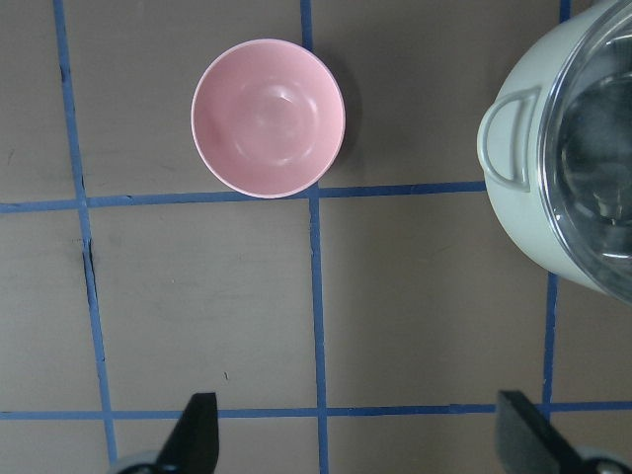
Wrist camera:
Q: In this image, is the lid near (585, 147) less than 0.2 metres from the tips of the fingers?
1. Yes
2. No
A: 2
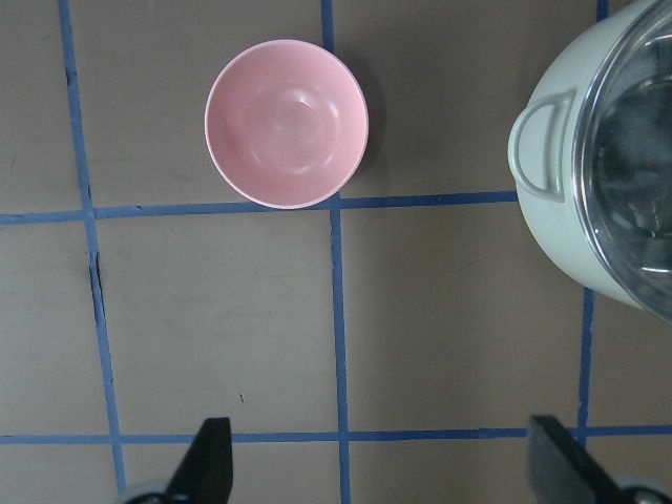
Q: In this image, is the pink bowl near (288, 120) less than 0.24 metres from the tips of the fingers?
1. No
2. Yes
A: 1
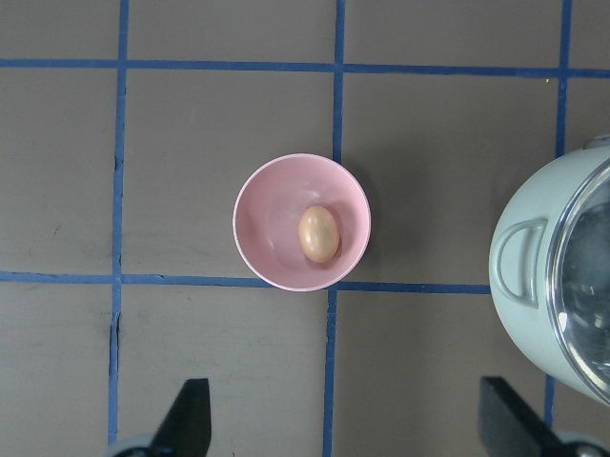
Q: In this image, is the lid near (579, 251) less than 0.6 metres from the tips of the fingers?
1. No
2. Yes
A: 2
